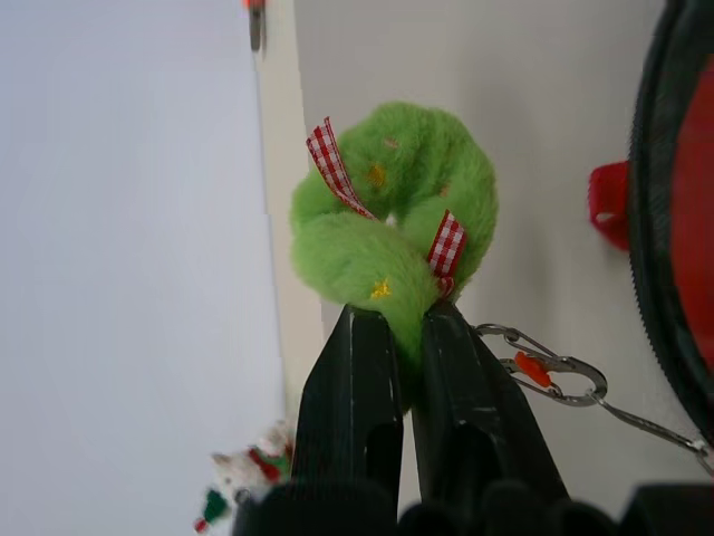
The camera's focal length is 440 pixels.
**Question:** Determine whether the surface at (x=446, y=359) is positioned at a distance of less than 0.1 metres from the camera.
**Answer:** yes

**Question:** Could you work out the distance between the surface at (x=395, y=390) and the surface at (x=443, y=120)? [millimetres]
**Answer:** 71

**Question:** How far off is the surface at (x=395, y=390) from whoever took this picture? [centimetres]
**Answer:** 6

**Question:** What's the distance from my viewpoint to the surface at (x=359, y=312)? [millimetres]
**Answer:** 79

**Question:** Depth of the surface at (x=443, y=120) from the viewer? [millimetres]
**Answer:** 107

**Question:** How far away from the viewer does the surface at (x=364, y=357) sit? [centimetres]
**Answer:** 7

